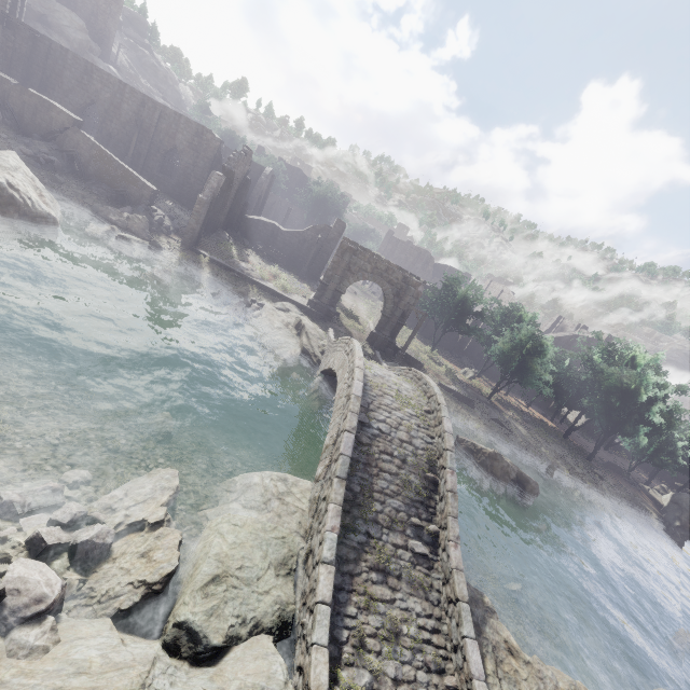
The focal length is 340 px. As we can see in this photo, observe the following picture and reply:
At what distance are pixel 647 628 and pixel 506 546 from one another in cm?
964

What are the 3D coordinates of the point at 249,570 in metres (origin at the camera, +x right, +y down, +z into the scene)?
(-2.07, 4.89, 7.48)

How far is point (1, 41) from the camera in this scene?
27359 millimetres

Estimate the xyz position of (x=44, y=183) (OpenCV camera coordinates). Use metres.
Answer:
(-18.96, -10.18, 21.78)

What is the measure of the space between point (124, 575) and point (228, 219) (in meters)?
30.2

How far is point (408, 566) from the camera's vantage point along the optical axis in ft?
30.5

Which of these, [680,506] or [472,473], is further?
[680,506]

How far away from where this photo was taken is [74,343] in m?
13.6

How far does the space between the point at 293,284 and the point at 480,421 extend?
20.0 m

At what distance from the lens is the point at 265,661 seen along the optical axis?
20.0ft

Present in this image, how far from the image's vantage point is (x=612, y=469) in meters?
39.0

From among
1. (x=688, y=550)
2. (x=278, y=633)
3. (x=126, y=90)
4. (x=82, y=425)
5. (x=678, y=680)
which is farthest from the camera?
(x=688, y=550)

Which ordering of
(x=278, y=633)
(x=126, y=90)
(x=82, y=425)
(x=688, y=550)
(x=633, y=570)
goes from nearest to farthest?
(x=278, y=633), (x=82, y=425), (x=633, y=570), (x=126, y=90), (x=688, y=550)

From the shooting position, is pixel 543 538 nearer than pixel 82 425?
No

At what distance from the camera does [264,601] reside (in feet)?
23.7

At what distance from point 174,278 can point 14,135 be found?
14797mm

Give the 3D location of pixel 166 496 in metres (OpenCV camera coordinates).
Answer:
(-4.31, 3.66, 8.34)

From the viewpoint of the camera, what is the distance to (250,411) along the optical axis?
51.3 ft

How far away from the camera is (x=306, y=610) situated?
741cm

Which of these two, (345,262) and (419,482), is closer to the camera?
(419,482)

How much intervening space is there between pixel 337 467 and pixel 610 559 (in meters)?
24.9

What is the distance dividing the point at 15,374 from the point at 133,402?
10.7ft

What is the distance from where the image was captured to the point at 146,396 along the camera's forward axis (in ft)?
42.5
